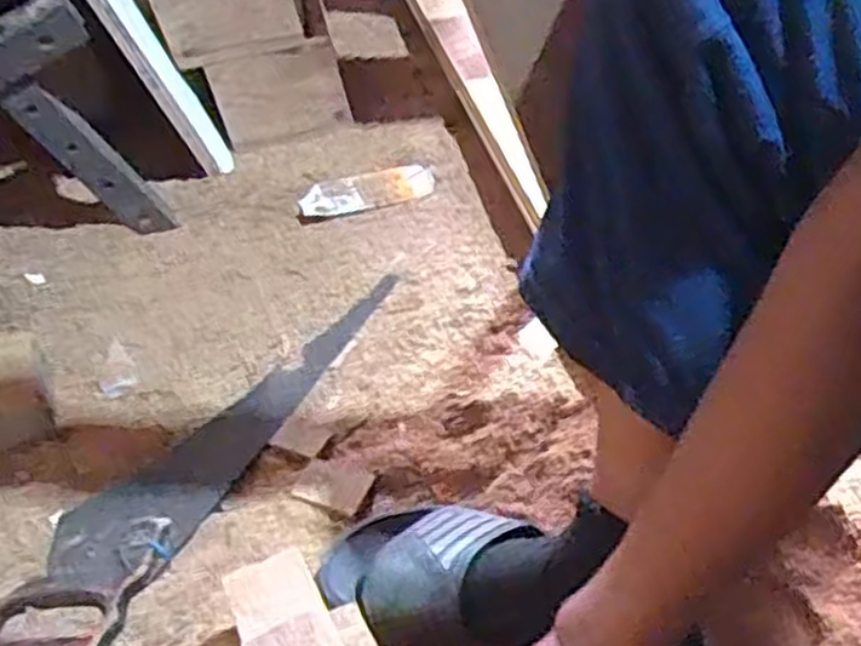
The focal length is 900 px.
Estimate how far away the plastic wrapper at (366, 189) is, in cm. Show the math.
Edges: (298, 207), (435, 179)
Physical size ≈ 16.2 cm
Apparent size = √((435 - 298)² + (207 - 179)²) = 140 px
Distance from the camera = focal length × physical size / apparent size = 900 × 16.2 / 140 = 104.1 cm
